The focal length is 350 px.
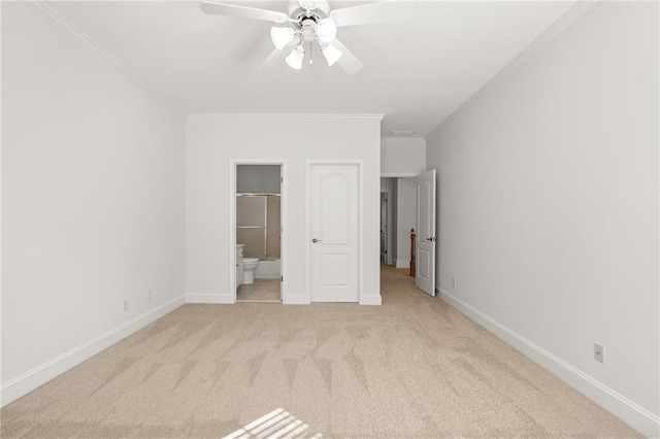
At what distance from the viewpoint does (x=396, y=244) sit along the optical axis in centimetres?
879

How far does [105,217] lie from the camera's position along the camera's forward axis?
10.3 ft

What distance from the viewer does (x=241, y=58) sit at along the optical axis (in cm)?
318

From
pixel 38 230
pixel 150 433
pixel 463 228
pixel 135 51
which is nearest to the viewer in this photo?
pixel 150 433

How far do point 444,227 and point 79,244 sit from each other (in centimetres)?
443

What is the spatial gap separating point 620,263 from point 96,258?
154 inches

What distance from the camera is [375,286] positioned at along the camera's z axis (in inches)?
193

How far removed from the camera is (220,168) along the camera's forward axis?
4.92m

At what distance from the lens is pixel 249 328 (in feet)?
12.5

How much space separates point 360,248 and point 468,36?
9.57ft

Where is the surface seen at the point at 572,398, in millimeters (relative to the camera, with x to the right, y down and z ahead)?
(1626, 1198, 2314)

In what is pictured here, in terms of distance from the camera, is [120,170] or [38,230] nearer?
[38,230]

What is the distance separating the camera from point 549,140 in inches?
109

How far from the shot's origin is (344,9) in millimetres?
2066

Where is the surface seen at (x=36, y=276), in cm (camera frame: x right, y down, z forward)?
(-204, 40, 241)

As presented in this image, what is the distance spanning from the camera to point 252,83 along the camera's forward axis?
12.4 ft

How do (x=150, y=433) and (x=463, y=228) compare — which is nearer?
(x=150, y=433)

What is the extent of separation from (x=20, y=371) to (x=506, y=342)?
3.90 meters

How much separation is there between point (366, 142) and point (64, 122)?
3.43 metres

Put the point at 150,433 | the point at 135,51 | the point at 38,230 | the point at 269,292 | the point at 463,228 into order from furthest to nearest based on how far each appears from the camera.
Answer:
1. the point at 269,292
2. the point at 463,228
3. the point at 135,51
4. the point at 38,230
5. the point at 150,433

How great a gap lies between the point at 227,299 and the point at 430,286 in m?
3.08

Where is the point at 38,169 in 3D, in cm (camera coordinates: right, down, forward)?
(-204, -35, 242)

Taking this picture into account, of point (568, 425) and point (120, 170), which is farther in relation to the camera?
point (120, 170)
